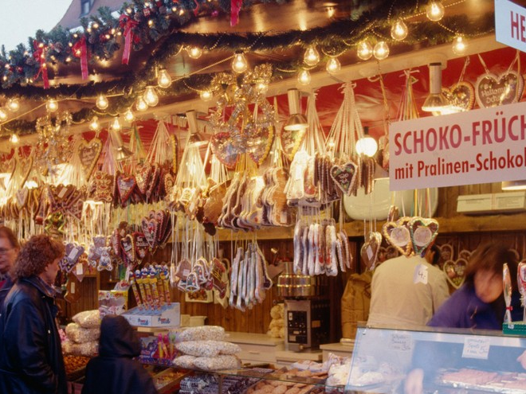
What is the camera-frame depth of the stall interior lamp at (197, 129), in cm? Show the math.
Edge pixels: (195, 111), (198, 145)
Actual span across the line of sight ≈ 25.6 cm
Span in pixels = √((198 − 195)² + (145 − 111)²) = 34 px
Focal length ≈ 730 px
Distance from the camera = focal length × actual span ÷ span in pixels = 730 × 25.6 ÷ 34 = 549.6 cm
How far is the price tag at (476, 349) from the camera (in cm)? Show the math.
Edge pixels: (463, 348), (490, 348)
Actual span across the line of sight ≈ 13.5 cm
Span in pixels = 490 − 463 = 27 px
Distance from the camera = focal length × actual span ÷ span in pixels = 730 × 13.5 ÷ 27 = 365.0 cm
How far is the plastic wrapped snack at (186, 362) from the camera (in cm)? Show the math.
Edge pixels: (172, 360), (194, 363)
Actual span across the line of sight ≈ 14.7 cm
Span in pixels = √((194 − 172)² + (363 − 360)²) = 22 px
Distance from the camera = focal length × actual span ÷ span in pixels = 730 × 14.7 ÷ 22 = 487.8 cm
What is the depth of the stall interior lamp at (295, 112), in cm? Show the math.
Edge pixels: (295, 88), (295, 131)
Actual span across the line of sight ≈ 27.4 cm
Span in pixels = 131 − 88 = 43 px
Distance from the camera = focal length × actual span ÷ span in pixels = 730 × 27.4 ÷ 43 = 465.2 cm
